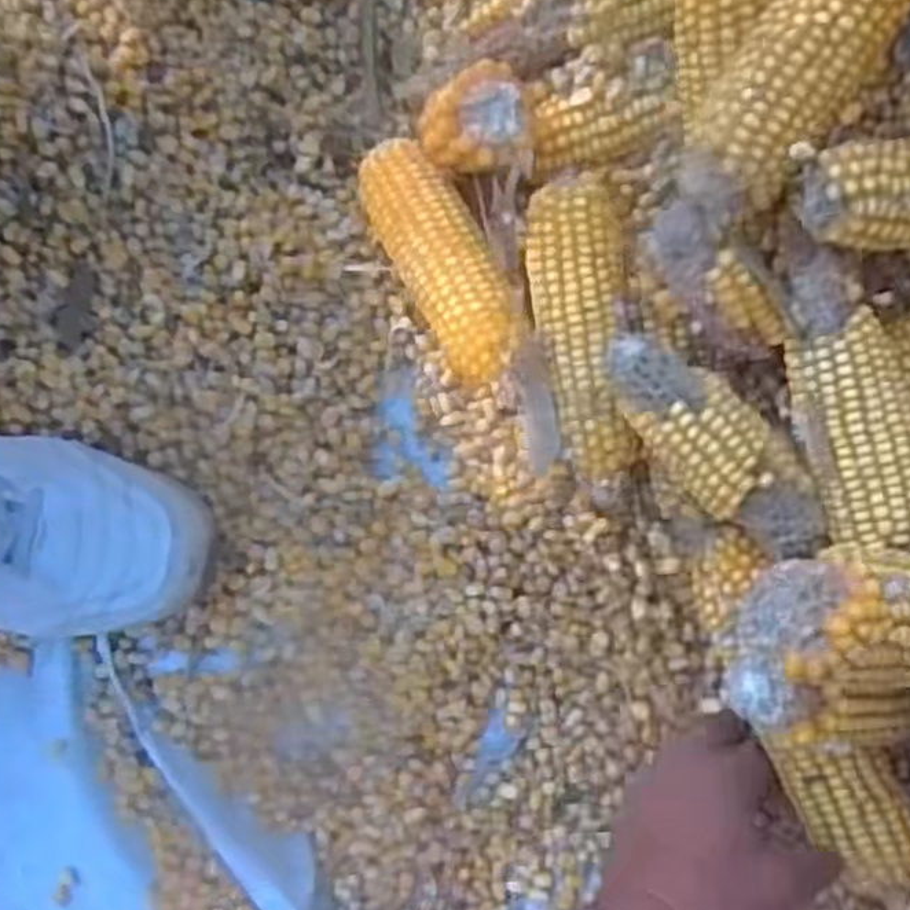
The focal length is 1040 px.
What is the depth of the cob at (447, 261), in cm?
51.5
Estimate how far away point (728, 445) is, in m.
0.435
